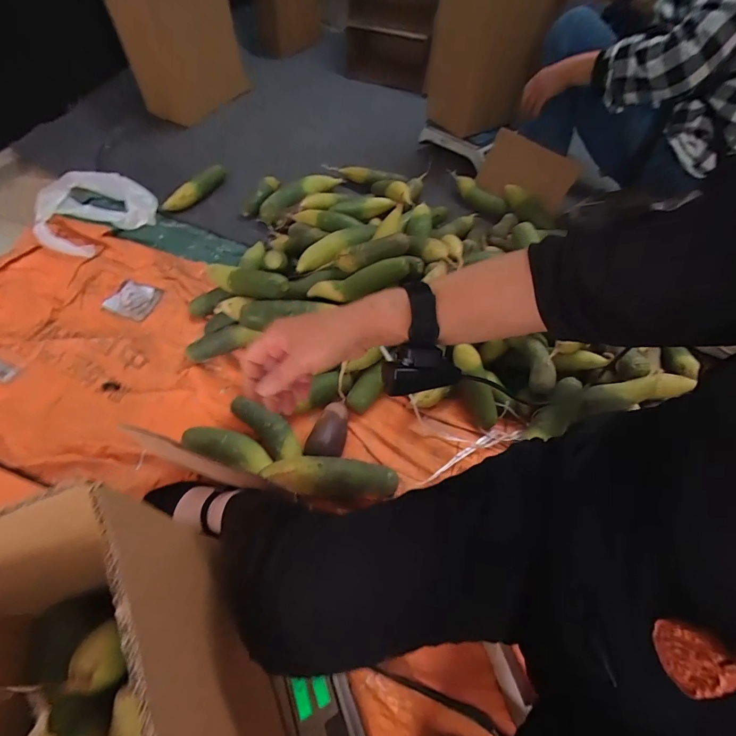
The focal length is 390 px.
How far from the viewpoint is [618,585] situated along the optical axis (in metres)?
0.319

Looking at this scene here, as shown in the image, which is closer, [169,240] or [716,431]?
[716,431]

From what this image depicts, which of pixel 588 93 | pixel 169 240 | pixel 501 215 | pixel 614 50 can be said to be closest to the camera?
pixel 614 50

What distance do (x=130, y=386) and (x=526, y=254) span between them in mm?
826

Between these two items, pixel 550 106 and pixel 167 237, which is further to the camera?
pixel 167 237

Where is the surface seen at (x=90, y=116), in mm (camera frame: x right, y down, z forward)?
(-1036, -939, 1451)

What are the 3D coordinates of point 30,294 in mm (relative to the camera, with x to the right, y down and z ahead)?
(-866, -188, 997)

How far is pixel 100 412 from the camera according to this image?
0.782m

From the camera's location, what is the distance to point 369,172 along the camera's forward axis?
1.249 metres

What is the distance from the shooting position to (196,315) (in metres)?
0.951

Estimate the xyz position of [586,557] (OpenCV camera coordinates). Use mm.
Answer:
(188, 163, 335)

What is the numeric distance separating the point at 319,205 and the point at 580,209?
840mm

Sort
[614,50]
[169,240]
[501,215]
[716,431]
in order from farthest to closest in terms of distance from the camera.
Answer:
[501,215] > [169,240] > [614,50] > [716,431]

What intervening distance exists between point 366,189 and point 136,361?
0.880 meters

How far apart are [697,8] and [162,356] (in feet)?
4.004

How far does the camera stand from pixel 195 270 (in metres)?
1.045

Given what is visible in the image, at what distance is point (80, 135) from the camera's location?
147.8 cm

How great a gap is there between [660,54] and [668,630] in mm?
946

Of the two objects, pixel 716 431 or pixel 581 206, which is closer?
pixel 716 431

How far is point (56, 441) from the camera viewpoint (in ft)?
2.393

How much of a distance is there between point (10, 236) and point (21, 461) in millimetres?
828

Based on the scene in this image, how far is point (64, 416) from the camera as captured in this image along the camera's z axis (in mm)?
770

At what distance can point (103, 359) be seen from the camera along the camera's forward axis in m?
0.861
